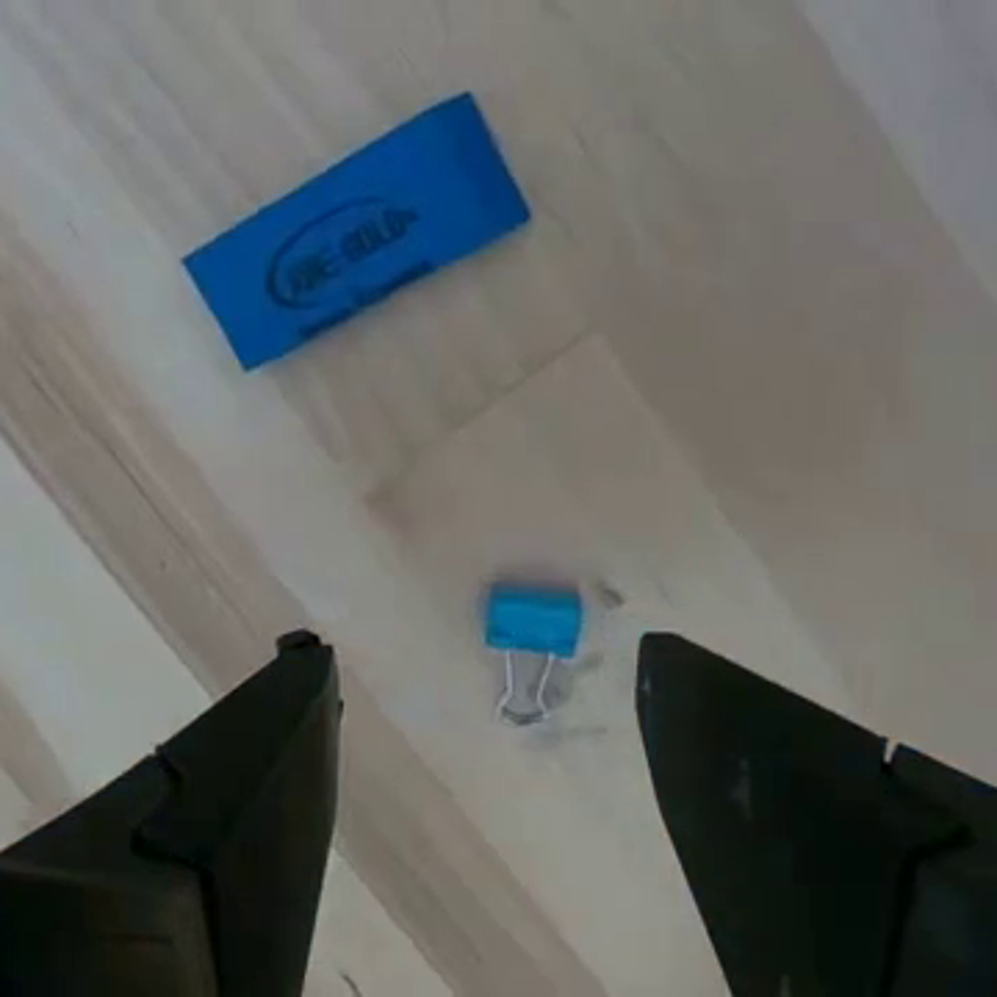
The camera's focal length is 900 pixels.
### Would the tool's pointing direction hit within 7.7 millimeters of the small binder clip at pixel (x=533, y=624)? Return a boolean.
false

### To get the tool pointing straight at the eraser at pixel (x=355, y=228), which way do I go and by how much?
left 17 millimeters / up 49 millimeters

### How far away along the pointing direction is the eraser at pixel (x=355, y=228) from the gripper fingertips?
42 millimeters

